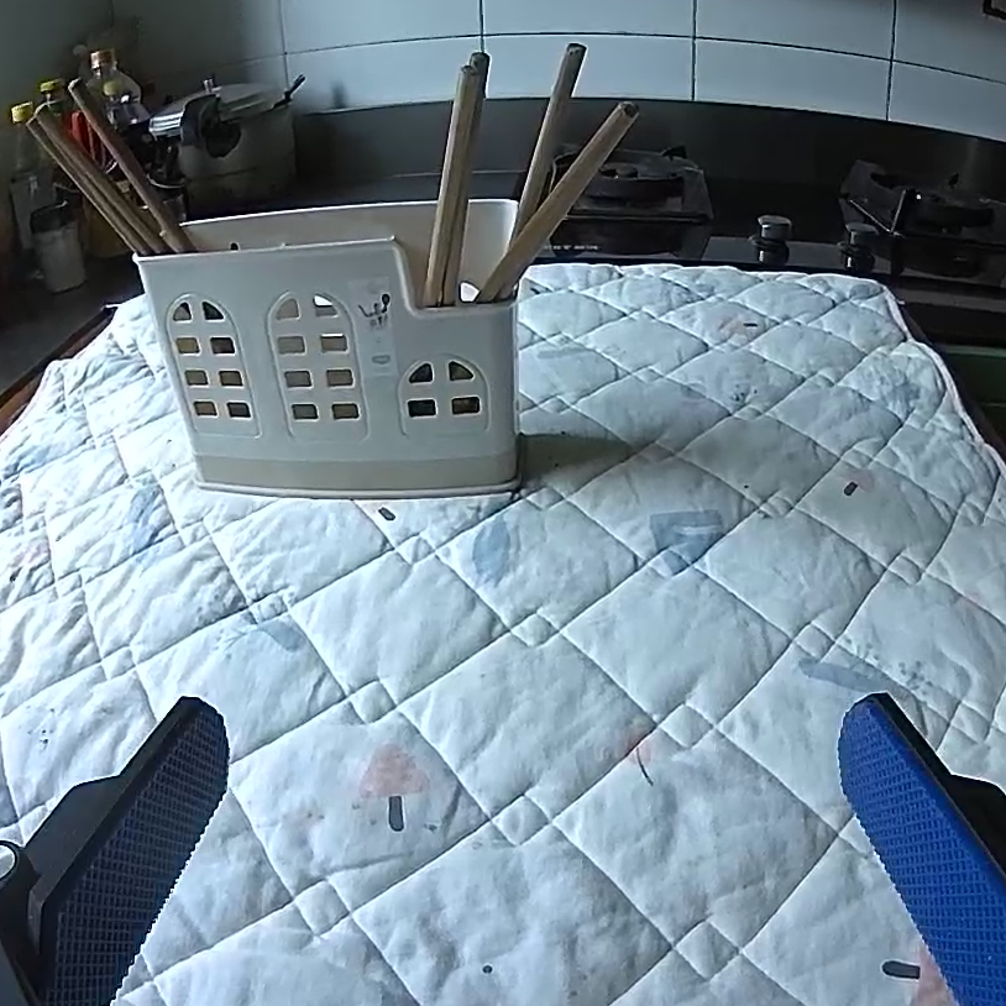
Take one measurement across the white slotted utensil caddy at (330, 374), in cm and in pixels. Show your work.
Real size ≈ 15.7 cm
Opposite edges: (323, 208), (336, 496)
Apparent size = sqrt((336 - 323)^2 + (496 - 208)^2) = 288 px
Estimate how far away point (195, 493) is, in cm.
41.3
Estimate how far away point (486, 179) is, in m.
1.09
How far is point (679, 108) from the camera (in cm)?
105.8
